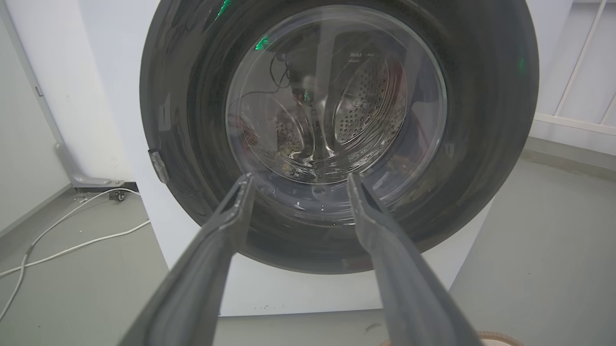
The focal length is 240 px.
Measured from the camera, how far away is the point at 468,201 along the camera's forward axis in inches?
13.99

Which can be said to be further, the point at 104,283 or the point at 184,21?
the point at 104,283

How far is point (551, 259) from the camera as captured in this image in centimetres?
68.2

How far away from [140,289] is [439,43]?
916 mm

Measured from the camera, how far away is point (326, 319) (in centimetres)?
58.7

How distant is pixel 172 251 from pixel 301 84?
389mm

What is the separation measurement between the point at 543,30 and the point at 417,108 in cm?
19.6

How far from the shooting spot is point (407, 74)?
31.6 cm

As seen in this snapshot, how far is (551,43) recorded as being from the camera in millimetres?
307

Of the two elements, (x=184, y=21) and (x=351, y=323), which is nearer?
(x=184, y=21)

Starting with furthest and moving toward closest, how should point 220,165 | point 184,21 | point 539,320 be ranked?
point 539,320 > point 220,165 > point 184,21

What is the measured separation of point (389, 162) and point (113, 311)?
2.701 feet

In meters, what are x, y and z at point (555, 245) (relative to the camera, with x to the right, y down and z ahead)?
(0.818, 0.264, 0.728)

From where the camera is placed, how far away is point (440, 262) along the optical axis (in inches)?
20.30

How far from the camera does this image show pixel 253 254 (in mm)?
396

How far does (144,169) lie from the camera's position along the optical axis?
35.1 centimetres

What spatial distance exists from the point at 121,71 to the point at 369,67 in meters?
0.324

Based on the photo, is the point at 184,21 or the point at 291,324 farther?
the point at 291,324

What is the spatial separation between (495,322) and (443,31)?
0.675 metres

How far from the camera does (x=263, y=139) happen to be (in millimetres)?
380

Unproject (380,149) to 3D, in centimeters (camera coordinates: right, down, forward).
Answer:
(12.4, -2.7, 39.9)

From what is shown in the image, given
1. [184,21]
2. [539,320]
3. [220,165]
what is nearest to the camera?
[184,21]

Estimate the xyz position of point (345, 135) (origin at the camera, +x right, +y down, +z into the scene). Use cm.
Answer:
(6.4, -5.1, 39.9)
